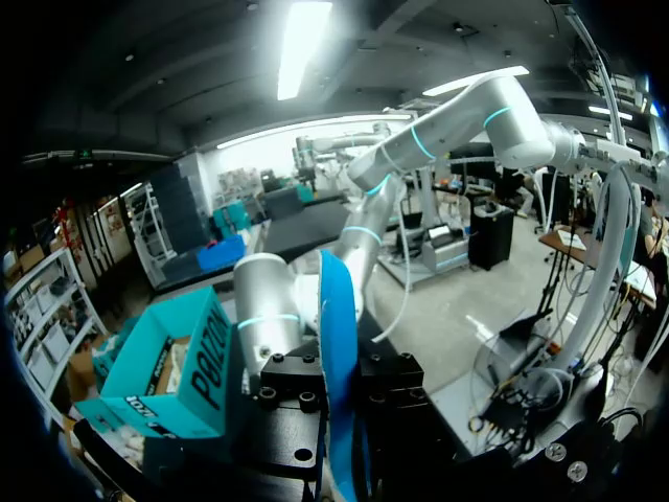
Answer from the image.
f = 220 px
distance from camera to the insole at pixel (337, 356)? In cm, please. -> 9 centimetres
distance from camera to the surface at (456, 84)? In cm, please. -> 272 centimetres
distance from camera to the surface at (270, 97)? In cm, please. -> 432 centimetres
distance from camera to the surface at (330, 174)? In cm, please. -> 571 centimetres
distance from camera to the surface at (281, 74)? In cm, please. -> 193 centimetres
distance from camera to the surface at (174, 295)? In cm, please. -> 112 centimetres
